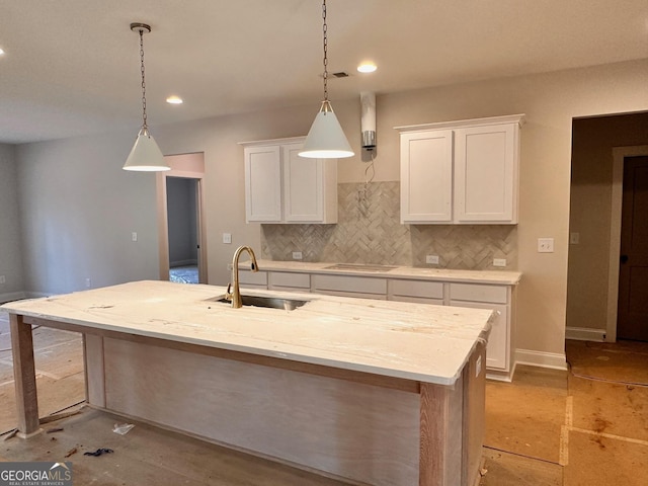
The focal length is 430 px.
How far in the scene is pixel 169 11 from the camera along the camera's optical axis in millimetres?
2541

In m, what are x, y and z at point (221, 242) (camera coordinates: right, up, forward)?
(-1.29, 0.01, 5.41)

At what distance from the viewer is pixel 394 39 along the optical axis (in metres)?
2.97

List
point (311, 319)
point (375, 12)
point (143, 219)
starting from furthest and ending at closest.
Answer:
1. point (143, 219)
2. point (375, 12)
3. point (311, 319)

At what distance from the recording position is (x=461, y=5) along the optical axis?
2.48 metres

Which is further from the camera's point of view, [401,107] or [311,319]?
[401,107]

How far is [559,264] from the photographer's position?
3750 mm

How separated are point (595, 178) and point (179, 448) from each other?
15.1 ft

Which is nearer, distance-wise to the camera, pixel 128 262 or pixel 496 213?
pixel 496 213

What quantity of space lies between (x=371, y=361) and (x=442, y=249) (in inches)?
112

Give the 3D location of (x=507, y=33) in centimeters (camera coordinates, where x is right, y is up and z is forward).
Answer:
(123, 140, 288)

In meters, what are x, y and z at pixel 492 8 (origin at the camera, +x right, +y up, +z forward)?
(0.99, 1.37, 2.52)

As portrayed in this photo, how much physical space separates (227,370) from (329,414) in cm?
67

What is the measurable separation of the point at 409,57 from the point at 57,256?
6.38 meters

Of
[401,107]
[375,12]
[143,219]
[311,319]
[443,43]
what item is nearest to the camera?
[311,319]

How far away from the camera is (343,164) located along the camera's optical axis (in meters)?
4.56

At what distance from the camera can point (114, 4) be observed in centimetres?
244

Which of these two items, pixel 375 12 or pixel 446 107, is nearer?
pixel 375 12

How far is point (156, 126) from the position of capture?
5.74m

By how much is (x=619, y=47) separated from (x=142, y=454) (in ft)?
13.9

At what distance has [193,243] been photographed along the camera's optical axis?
37.9 feet

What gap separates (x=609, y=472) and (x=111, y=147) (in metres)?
6.54

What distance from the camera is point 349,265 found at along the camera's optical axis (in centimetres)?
445
